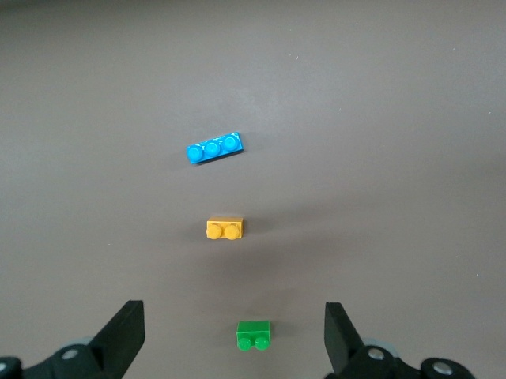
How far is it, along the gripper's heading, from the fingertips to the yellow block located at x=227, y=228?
0.376 metres.
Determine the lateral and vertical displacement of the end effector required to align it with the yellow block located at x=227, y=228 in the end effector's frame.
Left 0.040 metres and down 0.034 metres.
